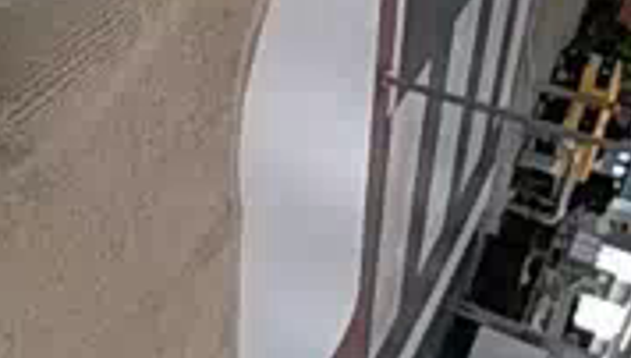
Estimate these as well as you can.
Q: How much distance separates the camera from the spot at pixel [448, 23]?
A: 438 cm
Q: How much distance separates the camera from the spot at pixel [278, 310]?
A: 58 cm
Q: which one is more distant the spot at pixel [334, 285] or the spot at pixel [473, 26]
A: The spot at pixel [473, 26]
Q: Which one is more distant from the lens: the spot at pixel [451, 168] or the spot at pixel [420, 189]?
A: The spot at pixel [451, 168]
Q: How far away does the spot at pixel [416, 210] sit from the point where this was shot?
A: 517 cm
Q: In three-dimensional space, how far apart are the spot at pixel [334, 285] and the spot at pixel [278, 310]?
A: 12 cm
